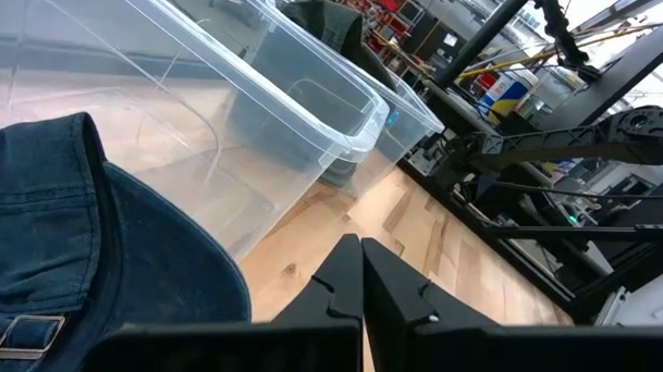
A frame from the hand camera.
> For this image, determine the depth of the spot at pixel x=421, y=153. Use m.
0.833 m
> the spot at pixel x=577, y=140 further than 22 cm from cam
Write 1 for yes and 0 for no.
1
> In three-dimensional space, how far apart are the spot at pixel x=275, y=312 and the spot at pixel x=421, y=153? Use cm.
64.5 cm
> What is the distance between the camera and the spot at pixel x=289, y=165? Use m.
0.193 m
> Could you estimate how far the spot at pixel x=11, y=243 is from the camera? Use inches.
7.0 in
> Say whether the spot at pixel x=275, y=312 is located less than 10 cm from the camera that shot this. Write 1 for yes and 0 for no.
0
